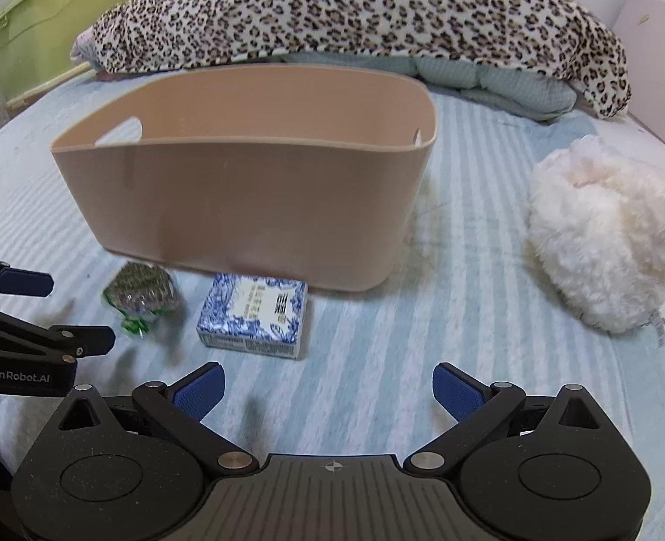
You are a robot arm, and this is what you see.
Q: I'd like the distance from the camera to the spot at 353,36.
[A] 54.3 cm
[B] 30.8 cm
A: A
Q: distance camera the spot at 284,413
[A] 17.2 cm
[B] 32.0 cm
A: A
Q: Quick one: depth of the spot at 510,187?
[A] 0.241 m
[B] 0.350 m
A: B
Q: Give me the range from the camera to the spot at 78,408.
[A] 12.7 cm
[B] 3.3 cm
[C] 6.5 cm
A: C
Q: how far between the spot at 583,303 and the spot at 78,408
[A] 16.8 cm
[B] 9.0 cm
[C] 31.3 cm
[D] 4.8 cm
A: C
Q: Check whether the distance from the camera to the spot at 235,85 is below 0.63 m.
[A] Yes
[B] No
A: A
